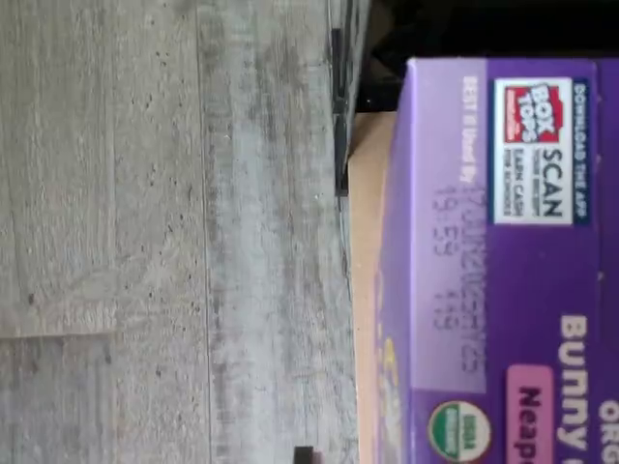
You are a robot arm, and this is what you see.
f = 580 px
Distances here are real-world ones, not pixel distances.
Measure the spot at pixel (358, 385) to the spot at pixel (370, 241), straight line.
74mm
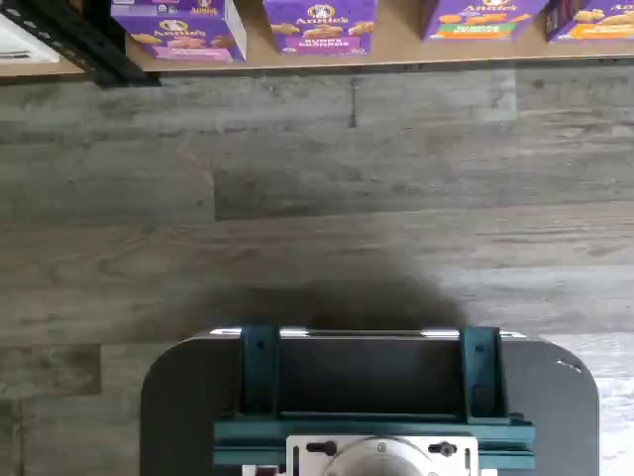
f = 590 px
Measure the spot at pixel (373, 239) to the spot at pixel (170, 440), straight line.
461mm
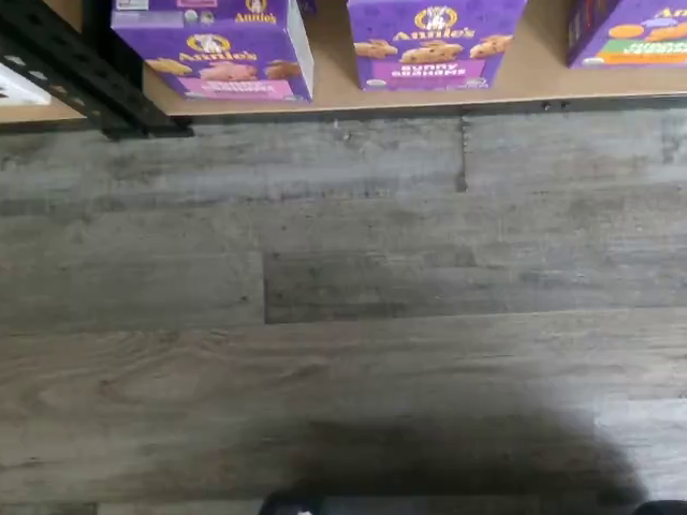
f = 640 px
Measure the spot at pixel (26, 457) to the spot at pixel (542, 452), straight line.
591mm
